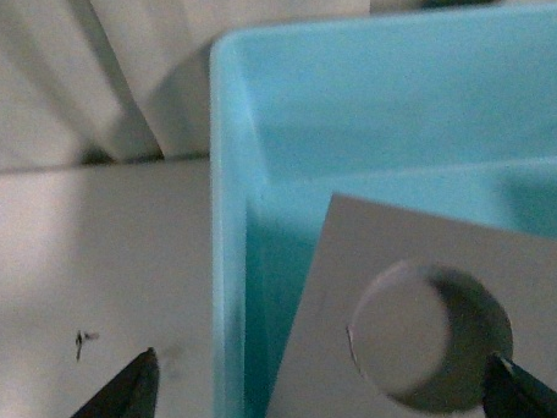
Alignment to the box near (x=503, y=117), two components please: lateral and vertical.
=> Translate 11.2 centimetres right and 0.7 centimetres up.
Would the gripper still be short of the box near (x=503, y=117) after advancing 7.9 centimetres in the direction it points?
=> yes
